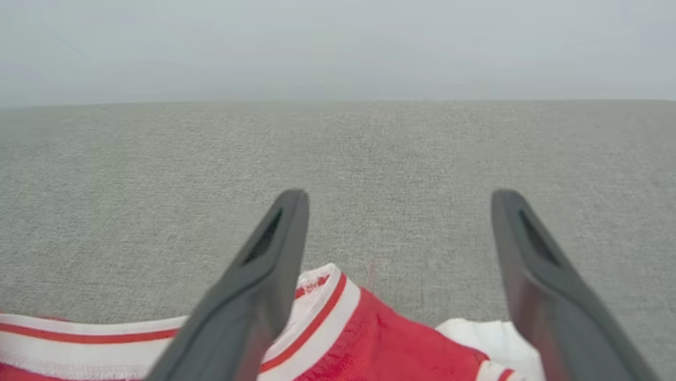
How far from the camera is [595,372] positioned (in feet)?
0.209

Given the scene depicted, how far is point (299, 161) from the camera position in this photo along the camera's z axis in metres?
0.348

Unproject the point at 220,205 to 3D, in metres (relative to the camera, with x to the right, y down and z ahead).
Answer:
(-0.077, 0.009, 0.316)

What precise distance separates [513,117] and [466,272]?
190mm

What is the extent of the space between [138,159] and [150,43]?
310 mm

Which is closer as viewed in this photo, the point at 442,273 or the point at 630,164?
the point at 442,273

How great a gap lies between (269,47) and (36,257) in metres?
0.382

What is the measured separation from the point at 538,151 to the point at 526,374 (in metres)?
0.189

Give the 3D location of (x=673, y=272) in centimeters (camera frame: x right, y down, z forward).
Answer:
(18.2, 4.5, 23.0)

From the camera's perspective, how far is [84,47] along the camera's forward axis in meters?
0.642

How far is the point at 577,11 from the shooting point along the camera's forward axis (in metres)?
0.497

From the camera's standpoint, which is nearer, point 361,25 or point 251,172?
point 251,172

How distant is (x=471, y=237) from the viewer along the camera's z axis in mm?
267

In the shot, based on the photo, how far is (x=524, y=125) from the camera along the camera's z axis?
1.205 feet

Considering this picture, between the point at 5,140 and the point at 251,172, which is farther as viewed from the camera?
the point at 5,140

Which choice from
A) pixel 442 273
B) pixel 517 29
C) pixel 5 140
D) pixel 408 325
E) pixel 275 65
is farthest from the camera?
pixel 275 65

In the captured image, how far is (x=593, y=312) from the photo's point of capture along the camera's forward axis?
0.232 ft

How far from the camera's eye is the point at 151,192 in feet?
1.102

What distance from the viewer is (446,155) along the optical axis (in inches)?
13.21

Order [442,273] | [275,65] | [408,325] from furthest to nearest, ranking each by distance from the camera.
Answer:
[275,65] > [442,273] > [408,325]

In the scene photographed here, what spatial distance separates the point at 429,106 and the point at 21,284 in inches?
12.76

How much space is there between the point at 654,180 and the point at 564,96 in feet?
0.986

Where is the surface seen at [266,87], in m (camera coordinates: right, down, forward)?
(-0.095, -0.138, 0.628)
